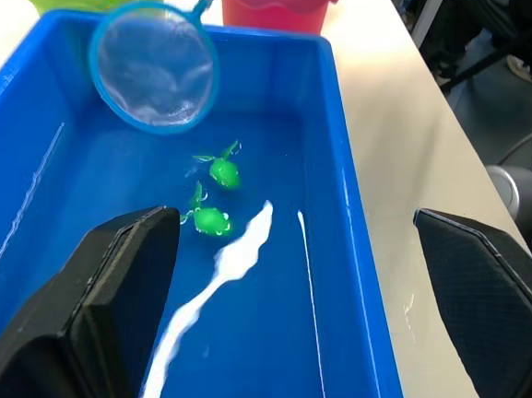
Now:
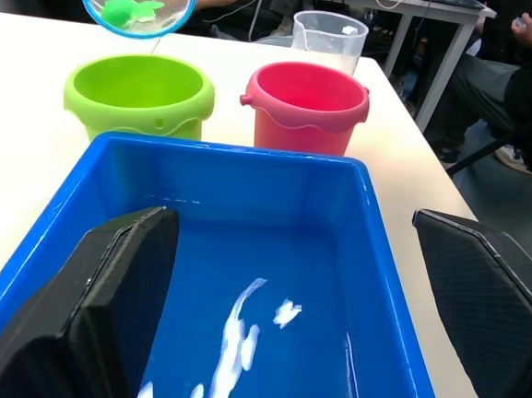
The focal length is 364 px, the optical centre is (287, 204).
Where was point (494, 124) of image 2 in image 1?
[496, 33]
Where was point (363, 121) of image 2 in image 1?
[334, 1]
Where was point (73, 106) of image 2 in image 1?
out of view
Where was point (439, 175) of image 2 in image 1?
[420, 70]
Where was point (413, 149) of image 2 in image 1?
[396, 45]
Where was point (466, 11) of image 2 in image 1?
out of view
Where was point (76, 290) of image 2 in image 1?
on the gripper
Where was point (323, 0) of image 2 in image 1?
out of view
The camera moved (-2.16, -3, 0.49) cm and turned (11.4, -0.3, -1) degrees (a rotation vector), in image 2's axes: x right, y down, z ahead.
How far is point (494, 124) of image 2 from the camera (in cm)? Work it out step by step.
Same point in image 1: (496, 33)
Lens distortion: too large to triangulate
Depth by eye ≈ 115.8 cm
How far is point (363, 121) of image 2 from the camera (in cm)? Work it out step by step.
Same point in image 1: (334, 1)
Lens distortion: too large to triangulate
Depth by eye ≈ 28.3 cm
